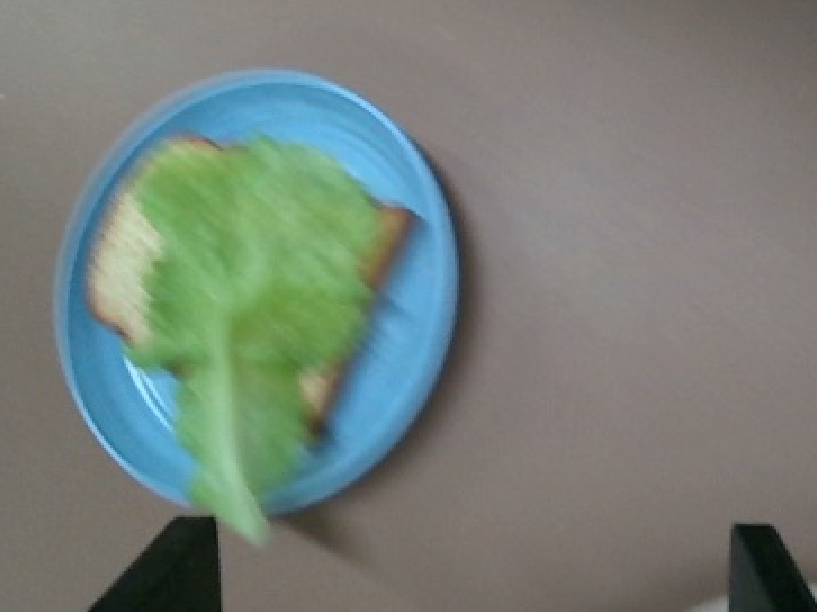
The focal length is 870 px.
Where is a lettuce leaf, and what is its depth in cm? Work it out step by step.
Location: (259, 300)
Edges: (246, 536), (257, 140)
Apparent size = √((257 − 246)² + (536 − 140)²) = 396 px
True size ≈ 17.1 cm
Depth = focal length × true size / apparent size = 870 × 17.1 / 396 = 37.6 cm
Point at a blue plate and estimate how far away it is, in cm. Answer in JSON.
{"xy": [124, 401], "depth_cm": 39.2}
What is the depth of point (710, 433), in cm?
34.6
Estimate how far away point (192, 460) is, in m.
0.381
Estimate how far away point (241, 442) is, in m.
0.341
